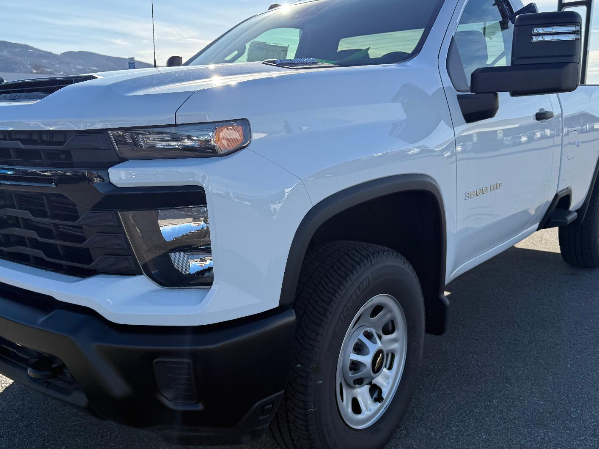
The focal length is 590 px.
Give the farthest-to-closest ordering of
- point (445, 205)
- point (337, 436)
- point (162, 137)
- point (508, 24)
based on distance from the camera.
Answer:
point (508, 24), point (445, 205), point (337, 436), point (162, 137)

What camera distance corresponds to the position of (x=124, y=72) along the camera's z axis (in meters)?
2.20

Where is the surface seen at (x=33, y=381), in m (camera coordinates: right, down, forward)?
(-0.92, 0.54, 1.99)

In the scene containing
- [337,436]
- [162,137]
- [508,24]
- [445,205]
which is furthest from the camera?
[508,24]

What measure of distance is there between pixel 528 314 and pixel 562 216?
72 centimetres

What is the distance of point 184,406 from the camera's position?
176 centimetres

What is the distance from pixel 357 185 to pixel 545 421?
152 centimetres

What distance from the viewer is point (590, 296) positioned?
4483 mm

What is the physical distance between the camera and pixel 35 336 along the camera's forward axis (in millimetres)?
1800

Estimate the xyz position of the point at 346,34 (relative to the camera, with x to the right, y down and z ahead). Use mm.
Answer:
(240, -971, 3033)

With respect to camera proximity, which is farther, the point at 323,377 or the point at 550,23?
the point at 550,23

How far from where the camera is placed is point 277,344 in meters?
1.81

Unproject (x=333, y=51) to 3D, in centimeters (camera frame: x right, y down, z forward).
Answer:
(17, -87, 297)

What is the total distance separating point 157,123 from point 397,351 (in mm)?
1425

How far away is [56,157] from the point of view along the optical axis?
1.81 m

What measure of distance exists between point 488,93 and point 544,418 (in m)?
1.51

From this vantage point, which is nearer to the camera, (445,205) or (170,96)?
(170,96)

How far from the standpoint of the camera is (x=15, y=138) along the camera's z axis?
1.91m

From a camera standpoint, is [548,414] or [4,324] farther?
[548,414]

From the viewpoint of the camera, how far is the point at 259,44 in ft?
10.8

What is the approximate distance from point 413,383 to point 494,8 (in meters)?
2.18

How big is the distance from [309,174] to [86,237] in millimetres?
714

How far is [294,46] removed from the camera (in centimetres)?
317
